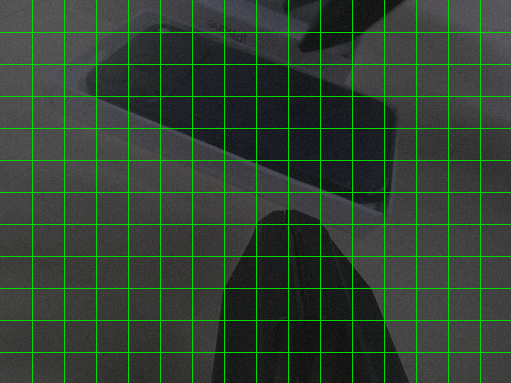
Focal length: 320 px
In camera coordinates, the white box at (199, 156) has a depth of 14.4 cm.
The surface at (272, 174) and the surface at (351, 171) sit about 3.8 cm from each other.
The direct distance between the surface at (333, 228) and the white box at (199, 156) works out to 7.1 cm.
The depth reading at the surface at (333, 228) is 14.9 cm.
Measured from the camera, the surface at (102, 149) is 14.7 cm away.
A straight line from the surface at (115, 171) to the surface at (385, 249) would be 13.1 cm long.
